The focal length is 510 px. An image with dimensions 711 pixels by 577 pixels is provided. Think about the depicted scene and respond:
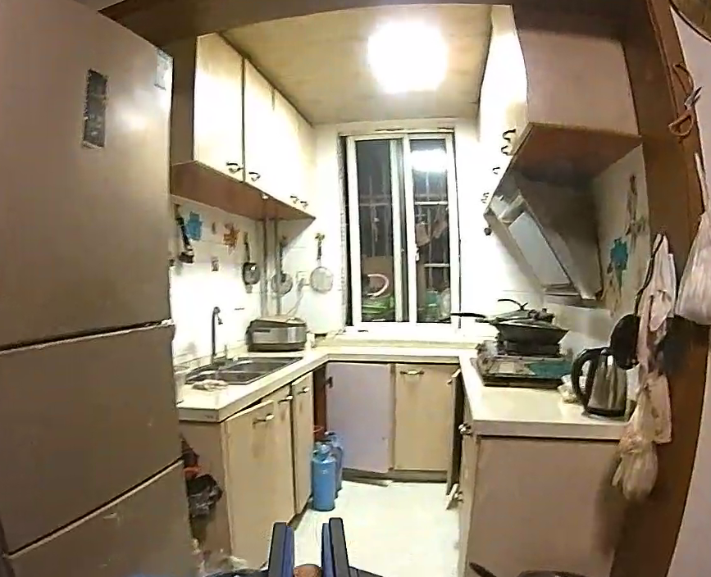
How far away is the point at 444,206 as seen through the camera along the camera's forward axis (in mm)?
3446

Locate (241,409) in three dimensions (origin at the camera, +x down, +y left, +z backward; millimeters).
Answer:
(422, 402, -1713)

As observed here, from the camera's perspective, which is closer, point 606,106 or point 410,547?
point 606,106

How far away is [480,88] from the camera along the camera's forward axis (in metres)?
2.721

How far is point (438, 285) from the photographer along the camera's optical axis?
11.350 feet

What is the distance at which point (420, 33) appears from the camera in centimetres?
211.4

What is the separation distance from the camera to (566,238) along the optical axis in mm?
1944

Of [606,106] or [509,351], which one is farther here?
[509,351]

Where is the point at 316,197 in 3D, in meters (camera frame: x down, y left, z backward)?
(-0.622, 0.251, -3.408)

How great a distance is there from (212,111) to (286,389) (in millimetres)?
1245

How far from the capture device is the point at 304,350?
3077 mm

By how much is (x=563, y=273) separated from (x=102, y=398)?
1.900 meters

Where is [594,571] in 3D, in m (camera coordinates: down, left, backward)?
(0.872, -0.822, -1.338)

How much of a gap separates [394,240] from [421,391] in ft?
3.713

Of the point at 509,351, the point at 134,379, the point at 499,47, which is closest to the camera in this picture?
the point at 134,379

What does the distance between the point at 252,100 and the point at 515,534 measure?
85.05 inches

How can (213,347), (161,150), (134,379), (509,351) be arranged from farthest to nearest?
(213,347), (509,351), (161,150), (134,379)

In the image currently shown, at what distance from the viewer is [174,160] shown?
1.790 m

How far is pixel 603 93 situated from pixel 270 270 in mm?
2510

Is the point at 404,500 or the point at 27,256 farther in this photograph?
the point at 404,500

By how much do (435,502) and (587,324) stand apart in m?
1.298

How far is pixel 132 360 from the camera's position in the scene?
39.20 inches

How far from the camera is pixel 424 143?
3.438 m
